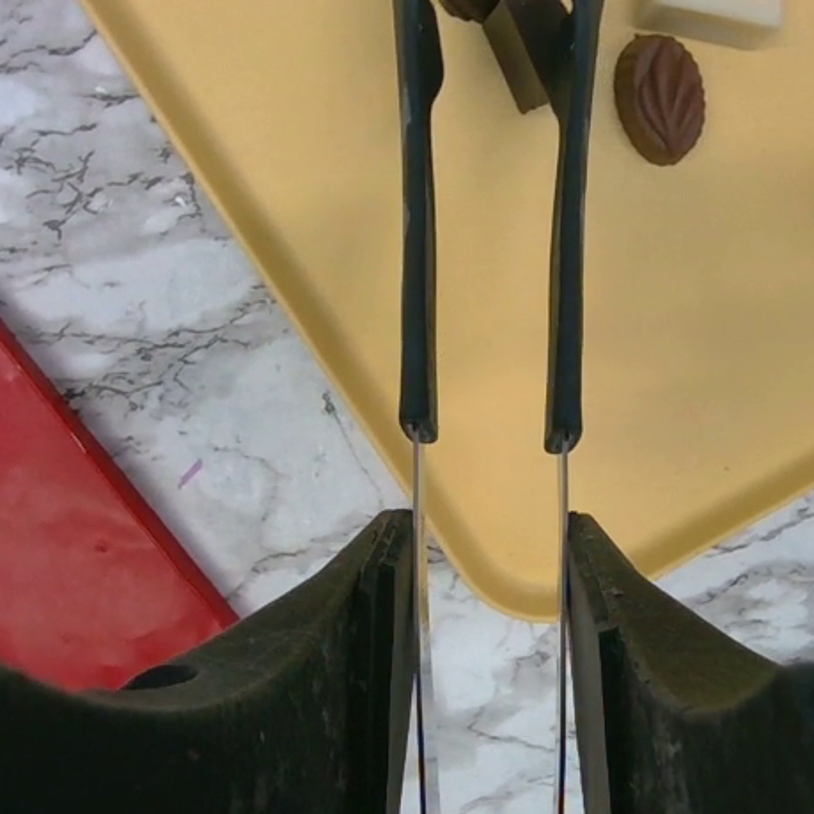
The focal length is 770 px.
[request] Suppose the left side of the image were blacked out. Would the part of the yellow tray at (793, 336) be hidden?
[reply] no
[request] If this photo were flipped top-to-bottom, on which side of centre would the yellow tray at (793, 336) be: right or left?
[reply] right
